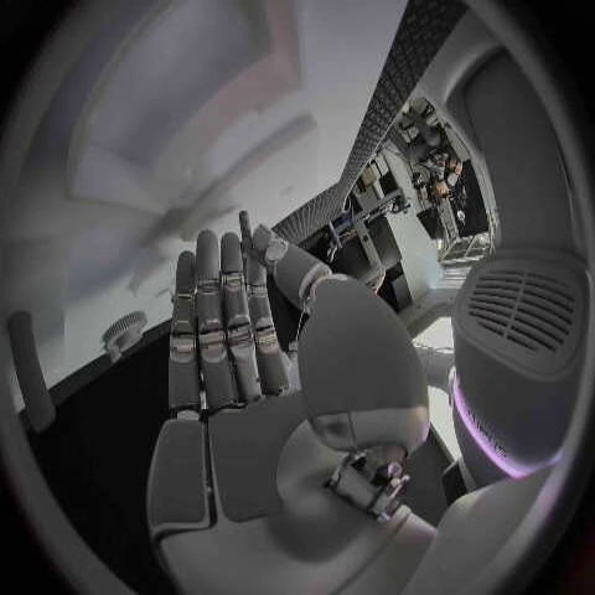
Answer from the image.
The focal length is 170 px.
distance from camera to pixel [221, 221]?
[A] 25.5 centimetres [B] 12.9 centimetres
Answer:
[B]
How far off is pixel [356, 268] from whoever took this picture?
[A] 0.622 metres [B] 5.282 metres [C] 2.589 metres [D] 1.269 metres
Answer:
[D]
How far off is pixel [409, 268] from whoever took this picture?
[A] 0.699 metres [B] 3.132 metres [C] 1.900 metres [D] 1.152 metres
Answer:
[B]
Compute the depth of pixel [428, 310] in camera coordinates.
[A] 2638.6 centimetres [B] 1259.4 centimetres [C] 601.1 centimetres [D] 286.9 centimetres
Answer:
[D]
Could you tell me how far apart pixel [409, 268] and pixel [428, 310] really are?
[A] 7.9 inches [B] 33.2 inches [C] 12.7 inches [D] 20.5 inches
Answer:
[B]
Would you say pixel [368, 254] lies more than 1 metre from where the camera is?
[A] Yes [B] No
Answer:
[A]
